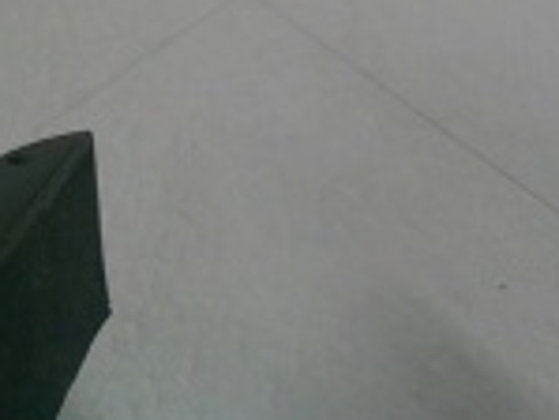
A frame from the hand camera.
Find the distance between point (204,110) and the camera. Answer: about 16.5 centimeters
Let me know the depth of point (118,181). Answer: about 15.6 centimeters
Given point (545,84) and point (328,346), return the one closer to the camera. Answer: point (328,346)
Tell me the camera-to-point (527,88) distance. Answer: about 16.7 centimeters
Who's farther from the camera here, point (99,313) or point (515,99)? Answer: point (515,99)
